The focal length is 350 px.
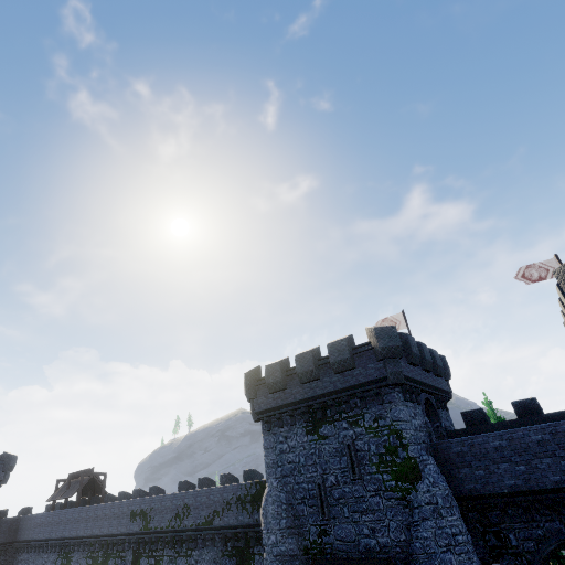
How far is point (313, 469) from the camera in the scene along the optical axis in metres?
21.2

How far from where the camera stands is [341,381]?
2131cm

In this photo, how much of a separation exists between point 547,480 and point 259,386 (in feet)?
52.7

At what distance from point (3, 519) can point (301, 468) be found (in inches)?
1833

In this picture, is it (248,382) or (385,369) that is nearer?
(385,369)

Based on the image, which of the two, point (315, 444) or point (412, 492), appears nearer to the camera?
point (412, 492)

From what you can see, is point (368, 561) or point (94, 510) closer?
point (368, 561)

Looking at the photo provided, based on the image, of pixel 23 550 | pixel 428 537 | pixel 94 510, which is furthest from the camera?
pixel 23 550

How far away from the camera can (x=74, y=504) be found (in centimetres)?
4767

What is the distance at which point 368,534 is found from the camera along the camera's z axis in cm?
1837

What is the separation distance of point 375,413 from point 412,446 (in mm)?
2338

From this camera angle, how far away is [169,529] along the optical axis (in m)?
29.8

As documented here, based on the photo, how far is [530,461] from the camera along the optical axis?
1762 cm

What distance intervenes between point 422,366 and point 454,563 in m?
10.1

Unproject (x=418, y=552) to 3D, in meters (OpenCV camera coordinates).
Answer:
(6.14, 12.25, 16.66)

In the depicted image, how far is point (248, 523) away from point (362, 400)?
1331 cm

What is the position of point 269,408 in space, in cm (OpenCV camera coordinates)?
(-88, 844, 2379)

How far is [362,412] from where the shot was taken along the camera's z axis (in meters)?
20.5

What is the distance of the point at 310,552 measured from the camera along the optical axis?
19.8 m

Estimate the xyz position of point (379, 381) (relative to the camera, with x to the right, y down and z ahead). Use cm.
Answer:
(534, 554, 2001)

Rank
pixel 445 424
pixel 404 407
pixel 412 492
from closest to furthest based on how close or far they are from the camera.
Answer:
pixel 412 492 → pixel 404 407 → pixel 445 424

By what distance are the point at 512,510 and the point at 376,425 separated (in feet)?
23.2

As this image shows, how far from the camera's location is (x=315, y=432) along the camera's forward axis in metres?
21.9
